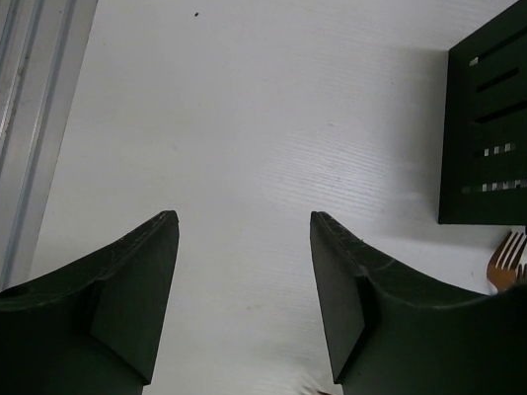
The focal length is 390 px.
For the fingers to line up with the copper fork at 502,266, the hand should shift 25.5 cm to the right.
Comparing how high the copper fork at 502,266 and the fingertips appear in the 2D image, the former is lower.
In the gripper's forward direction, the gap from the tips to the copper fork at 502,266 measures 9.1 cm.
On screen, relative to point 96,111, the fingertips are lower.
